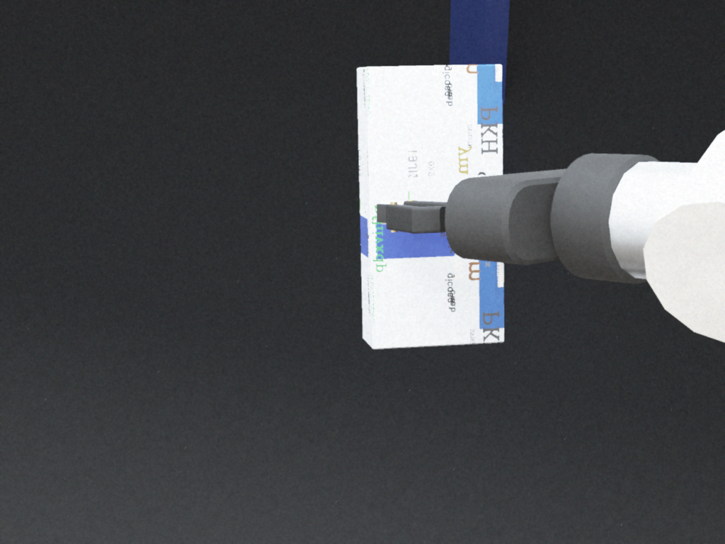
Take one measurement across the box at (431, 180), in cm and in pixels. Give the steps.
Actual size ≈ 18.0 cm
Endpoints: (429, 66), (434, 345)
Size in pixels = sqrt((434 - 429)^2 + (345 - 66)^2) = 279 px
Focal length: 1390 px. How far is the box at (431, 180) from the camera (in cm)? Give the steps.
Depth = focal length * actual size / size in pixels = 1390 * 18.0 / 279 = 89.7 cm
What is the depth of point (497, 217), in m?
0.78
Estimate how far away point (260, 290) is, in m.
2.45
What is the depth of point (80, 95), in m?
2.99
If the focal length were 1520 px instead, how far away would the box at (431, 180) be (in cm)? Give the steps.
Depth = focal length * actual size / size in pixels = 1520 * 18.0 / 279 = 98.1 cm
